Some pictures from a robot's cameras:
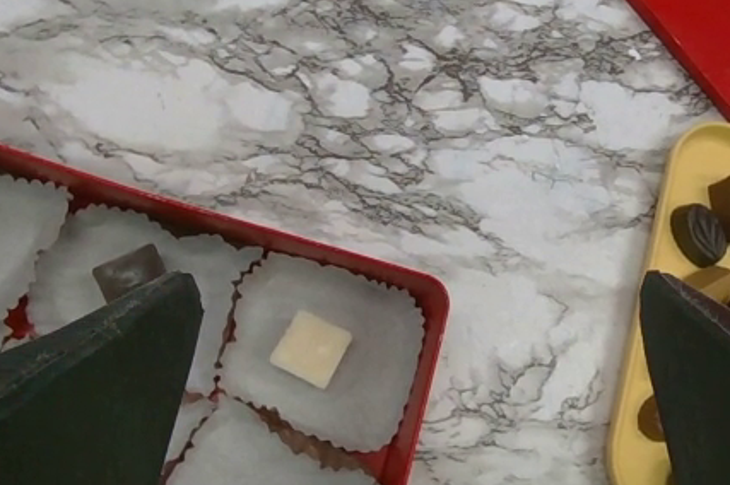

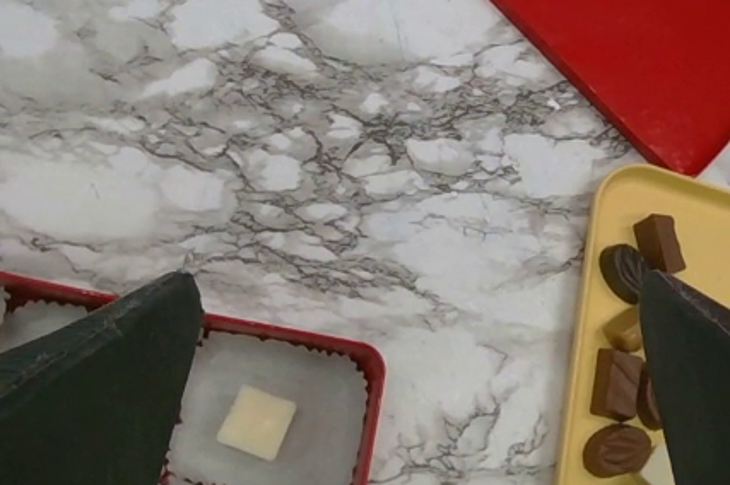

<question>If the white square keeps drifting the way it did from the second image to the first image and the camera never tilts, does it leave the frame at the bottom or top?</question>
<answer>top</answer>
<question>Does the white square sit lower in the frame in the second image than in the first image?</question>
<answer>yes</answer>
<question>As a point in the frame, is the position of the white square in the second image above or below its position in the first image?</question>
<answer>below</answer>
